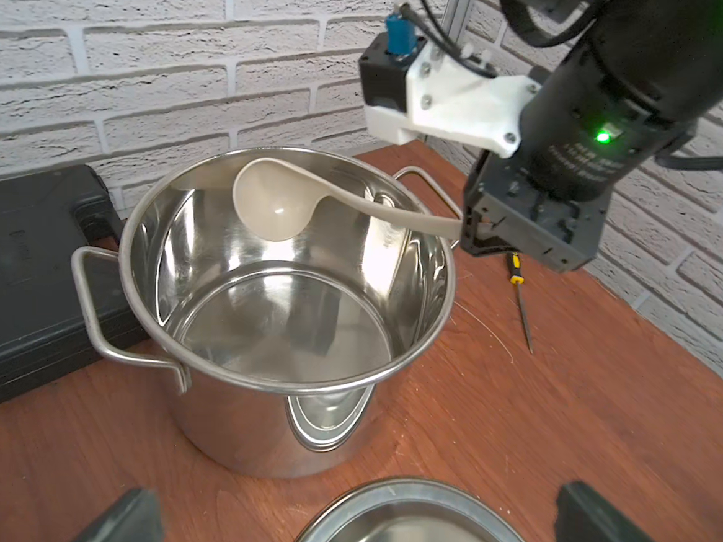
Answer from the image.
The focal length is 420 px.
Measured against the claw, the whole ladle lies left.
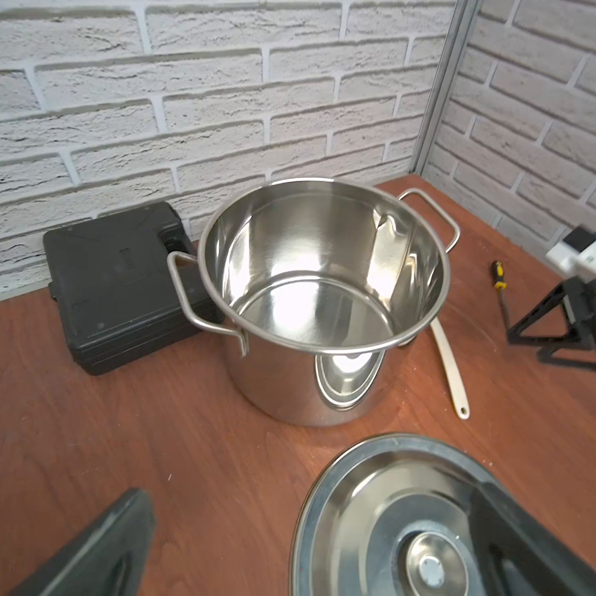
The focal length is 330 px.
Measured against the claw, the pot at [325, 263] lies right.
